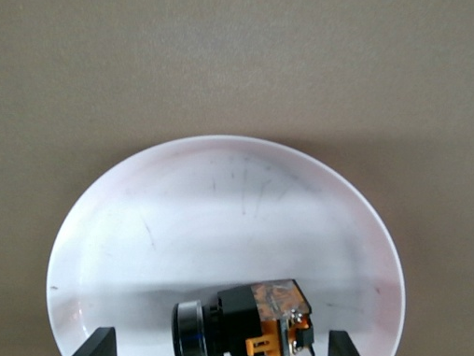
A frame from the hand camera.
**Question:** How far would my fingertips travel in a straight line to get to the orange switch at (x=243, y=332)? I need it in millimeters. Roughly is fine. Spell it out.
**Answer:** Nine millimetres

